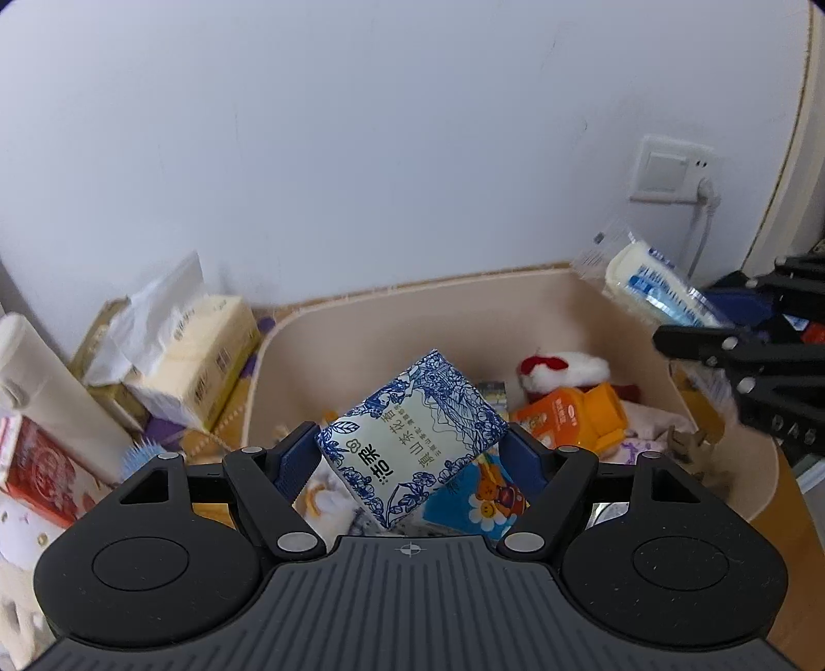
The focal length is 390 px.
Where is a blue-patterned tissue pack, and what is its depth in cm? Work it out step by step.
Pixel: (402, 443)
Edge pixels: (348, 486), (471, 385)
Apparent span = √((471 - 348)² + (486 - 385)²) = 159 px
Physical span ≈ 5.6 cm
Depth = focal length · physical span / apparent span = 390 · 5.6 / 159 = 13.7 cm
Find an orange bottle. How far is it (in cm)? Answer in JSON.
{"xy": [591, 420], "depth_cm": 22.3}
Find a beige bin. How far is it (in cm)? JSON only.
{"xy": [333, 352], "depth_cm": 25.0}
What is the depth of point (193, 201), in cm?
28.0
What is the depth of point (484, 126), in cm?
29.7
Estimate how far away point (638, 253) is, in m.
0.157
